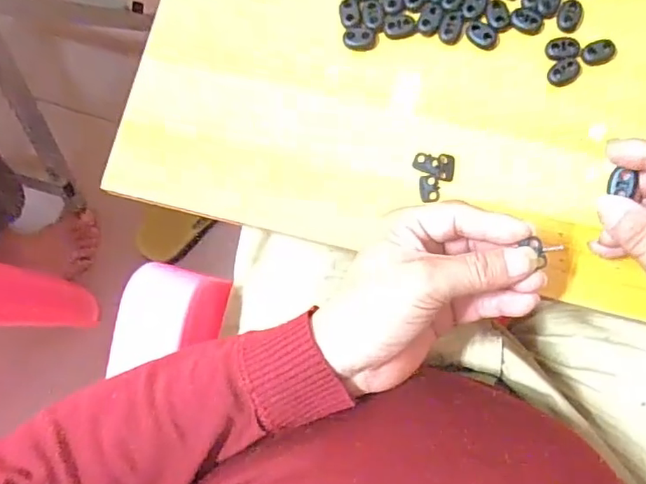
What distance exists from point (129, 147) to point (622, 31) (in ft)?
1.121

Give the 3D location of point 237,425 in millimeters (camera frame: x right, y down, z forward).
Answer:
(-45, 100, 279)

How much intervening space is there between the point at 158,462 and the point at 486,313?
0.660 ft

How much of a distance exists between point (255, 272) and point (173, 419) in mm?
133

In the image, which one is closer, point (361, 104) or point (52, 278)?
point (361, 104)

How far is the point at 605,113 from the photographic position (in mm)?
329

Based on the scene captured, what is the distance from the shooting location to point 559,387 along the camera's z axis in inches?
14.67

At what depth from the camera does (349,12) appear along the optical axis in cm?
37.5

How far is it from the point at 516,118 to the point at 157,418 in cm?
29.6

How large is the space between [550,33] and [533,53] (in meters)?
0.016

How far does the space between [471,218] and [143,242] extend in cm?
70.7

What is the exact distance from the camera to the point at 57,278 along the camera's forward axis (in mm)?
936

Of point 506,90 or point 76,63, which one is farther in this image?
point 76,63

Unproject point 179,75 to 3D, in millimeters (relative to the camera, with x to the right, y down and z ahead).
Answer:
(-93, -108, 374)

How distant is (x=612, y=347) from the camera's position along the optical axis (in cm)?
35.6

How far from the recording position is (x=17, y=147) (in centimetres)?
81.4

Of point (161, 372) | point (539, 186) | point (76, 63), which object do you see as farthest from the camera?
point (76, 63)

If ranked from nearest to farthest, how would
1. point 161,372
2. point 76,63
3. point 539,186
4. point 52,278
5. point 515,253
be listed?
point 515,253, point 161,372, point 539,186, point 52,278, point 76,63

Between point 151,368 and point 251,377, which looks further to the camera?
point 151,368

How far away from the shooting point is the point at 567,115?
1.119 feet

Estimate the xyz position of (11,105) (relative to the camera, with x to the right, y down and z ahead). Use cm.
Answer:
(-41.9, -18.1, 79.1)

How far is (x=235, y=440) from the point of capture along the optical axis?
0.281 meters

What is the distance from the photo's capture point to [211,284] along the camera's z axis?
38.2 cm
